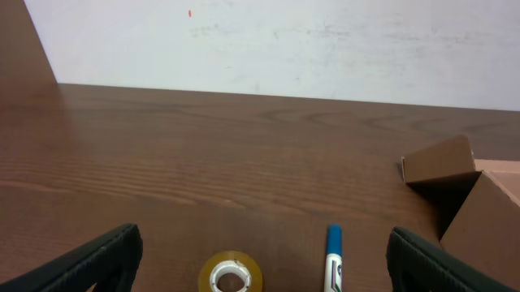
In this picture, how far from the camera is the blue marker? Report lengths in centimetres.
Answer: It's about 24.6 centimetres away.
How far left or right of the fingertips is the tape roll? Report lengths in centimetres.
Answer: Close to 2.7 centimetres left.
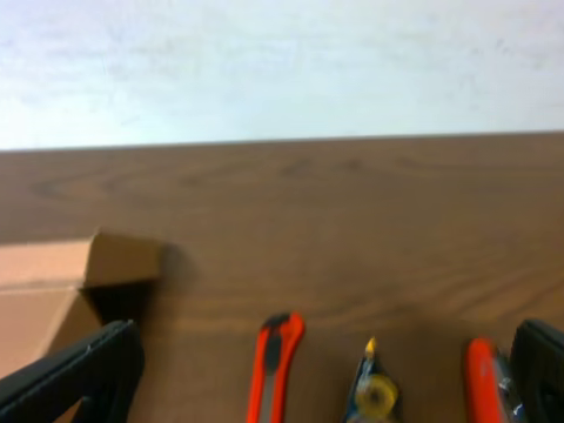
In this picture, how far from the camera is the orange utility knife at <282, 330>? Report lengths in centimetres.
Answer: It's about 32.5 centimetres away.
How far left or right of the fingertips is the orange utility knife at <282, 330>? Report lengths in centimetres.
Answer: Close to 3.7 centimetres left.
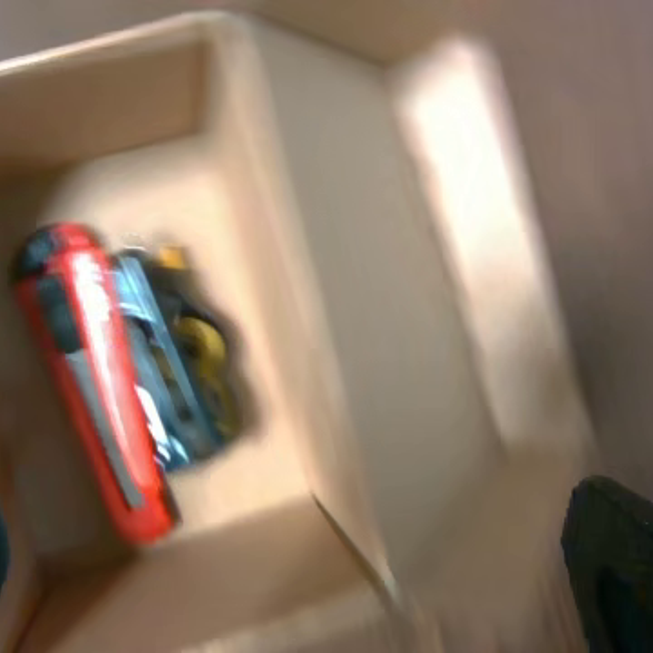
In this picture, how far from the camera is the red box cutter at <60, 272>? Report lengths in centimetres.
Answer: It's about 25.0 centimetres away.
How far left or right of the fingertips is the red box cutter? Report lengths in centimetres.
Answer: Close to 8.7 centimetres left.
